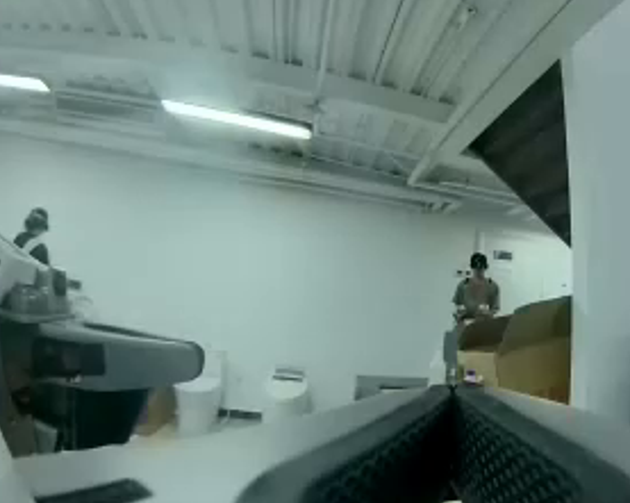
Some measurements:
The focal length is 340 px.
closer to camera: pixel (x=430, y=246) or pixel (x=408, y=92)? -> Pixel (x=408, y=92).
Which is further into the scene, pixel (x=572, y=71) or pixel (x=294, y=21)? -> Pixel (x=294, y=21).
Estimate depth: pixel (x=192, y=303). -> 3.72 metres.
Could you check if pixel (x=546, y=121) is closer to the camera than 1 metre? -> No.
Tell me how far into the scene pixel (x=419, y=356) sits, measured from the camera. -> 3.61 metres.
